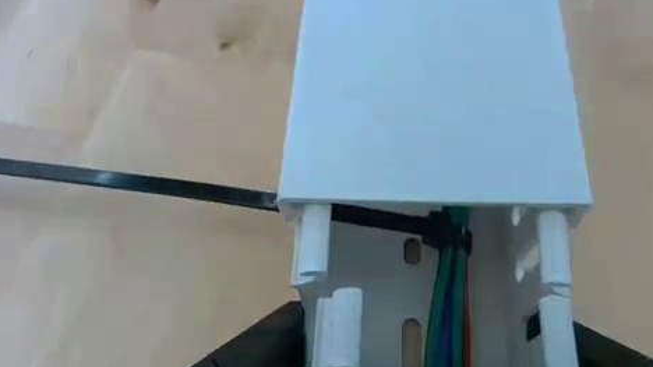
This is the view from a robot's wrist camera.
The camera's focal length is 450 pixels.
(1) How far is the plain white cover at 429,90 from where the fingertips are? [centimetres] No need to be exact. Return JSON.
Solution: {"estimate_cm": 5}
